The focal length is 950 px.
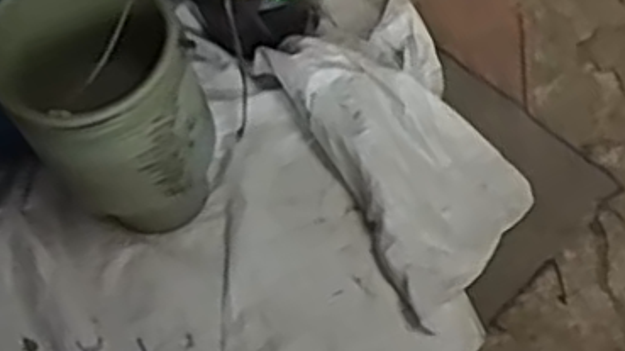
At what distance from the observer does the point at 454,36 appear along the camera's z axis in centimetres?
165.0

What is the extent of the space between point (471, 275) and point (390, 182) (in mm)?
188

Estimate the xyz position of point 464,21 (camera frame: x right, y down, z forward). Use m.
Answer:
(0.265, -0.267, 1.661)

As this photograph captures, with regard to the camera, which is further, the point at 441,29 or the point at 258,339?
the point at 441,29

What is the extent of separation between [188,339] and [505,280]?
0.48 meters

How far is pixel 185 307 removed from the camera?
1.45 meters

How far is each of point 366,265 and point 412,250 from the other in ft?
0.25

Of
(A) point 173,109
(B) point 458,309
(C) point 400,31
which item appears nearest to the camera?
(A) point 173,109

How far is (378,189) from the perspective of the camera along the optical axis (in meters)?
1.45

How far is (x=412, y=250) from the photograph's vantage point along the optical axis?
4.655 feet

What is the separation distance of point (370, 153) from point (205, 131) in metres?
0.25

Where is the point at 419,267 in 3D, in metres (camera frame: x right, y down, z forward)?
(0.160, 0.137, 1.416)

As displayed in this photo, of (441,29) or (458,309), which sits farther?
(441,29)

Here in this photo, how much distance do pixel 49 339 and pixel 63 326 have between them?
29 mm

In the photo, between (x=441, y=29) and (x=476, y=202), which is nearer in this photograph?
(x=476, y=202)

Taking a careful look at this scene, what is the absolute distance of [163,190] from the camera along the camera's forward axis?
134.6 cm

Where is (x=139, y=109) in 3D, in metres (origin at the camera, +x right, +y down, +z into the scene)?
(-0.207, -0.078, 1.206)

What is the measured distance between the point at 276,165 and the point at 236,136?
8.2 cm

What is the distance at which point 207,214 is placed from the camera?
151.7 centimetres

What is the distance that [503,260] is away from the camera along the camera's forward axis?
1445 millimetres

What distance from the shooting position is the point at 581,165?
60.73 inches

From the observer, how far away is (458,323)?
55.13 inches

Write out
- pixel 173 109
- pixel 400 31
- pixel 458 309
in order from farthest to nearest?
1. pixel 400 31
2. pixel 458 309
3. pixel 173 109
